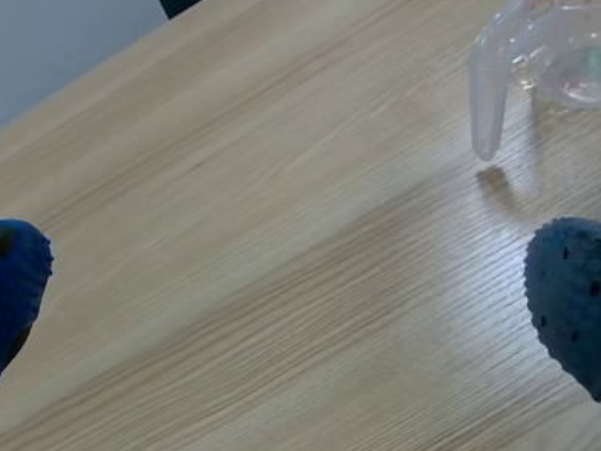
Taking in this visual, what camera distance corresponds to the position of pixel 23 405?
39.2 centimetres

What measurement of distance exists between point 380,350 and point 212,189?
0.640 ft

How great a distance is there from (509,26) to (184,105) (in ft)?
0.99

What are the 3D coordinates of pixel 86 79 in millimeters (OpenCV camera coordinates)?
(-236, -162, 644)

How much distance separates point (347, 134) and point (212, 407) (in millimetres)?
218

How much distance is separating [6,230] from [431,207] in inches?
12.41

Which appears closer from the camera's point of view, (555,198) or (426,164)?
(555,198)

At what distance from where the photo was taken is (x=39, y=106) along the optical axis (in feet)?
2.11

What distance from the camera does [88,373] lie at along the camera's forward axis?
39.2 cm

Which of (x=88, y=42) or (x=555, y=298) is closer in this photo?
(x=555, y=298)

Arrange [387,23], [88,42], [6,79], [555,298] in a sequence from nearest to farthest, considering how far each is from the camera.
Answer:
[555,298] → [387,23] → [6,79] → [88,42]

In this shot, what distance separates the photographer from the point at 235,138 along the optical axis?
491 mm

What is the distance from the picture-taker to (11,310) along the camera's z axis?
0.319 ft

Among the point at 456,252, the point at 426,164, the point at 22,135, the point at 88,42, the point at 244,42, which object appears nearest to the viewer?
the point at 456,252

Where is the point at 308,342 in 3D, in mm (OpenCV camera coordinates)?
(4, 68, 353)

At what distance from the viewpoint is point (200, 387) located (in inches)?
14.08

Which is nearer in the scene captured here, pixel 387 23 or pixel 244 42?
pixel 387 23

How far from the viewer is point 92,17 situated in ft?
2.51

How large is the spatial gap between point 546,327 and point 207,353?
0.959 feet

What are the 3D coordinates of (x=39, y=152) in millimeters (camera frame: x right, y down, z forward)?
(-263, -73, 582)

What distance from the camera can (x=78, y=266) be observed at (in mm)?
460

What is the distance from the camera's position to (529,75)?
0.39 m

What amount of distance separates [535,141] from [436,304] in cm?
12.8
